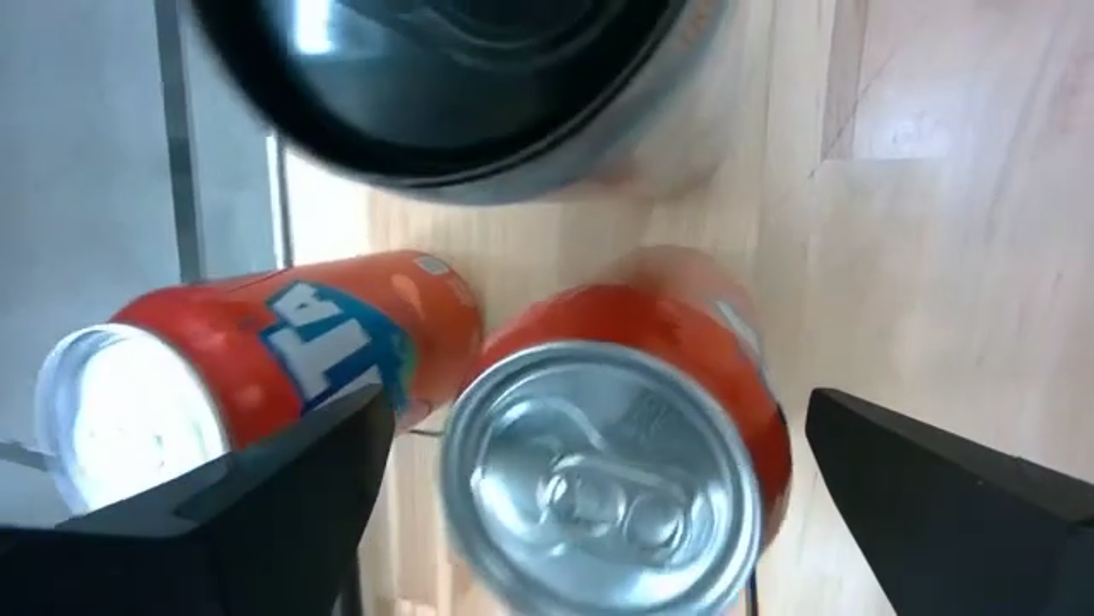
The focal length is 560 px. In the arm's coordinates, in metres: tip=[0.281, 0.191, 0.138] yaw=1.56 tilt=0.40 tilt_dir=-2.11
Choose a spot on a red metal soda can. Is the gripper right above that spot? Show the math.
Red metal soda can: at (173, 384)
Spot straight below the gripper: (603, 409)
Gap right in the picture ≈ -0.084 m
Gap up in the picture ≈ 0.004 m
Picture right, in the arm's axes = (cos(yaw), sin(yaw)) = (cos(1.56), sin(1.56)) = (0.011, 1.000)
Picture up, in the arm's axes = (-sin(yaw), cos(yaw)) = (-1.000, 0.011)
Move = gap right · picture right + gap up · picture up = -0.084 · (0.011, 1.000) + 0.004 · (-1.000, 0.011) = (-0.005, -0.084) m
New position = tip + move = (0.281, 0.191) + (-0.005, -0.084) = (0.276, 0.107) m
Length of the move = √((-0.005)² + (-0.084)²) = 0.084 m
Lined up (within 0.02 m)? 0.084 ≥ 0.02, so no
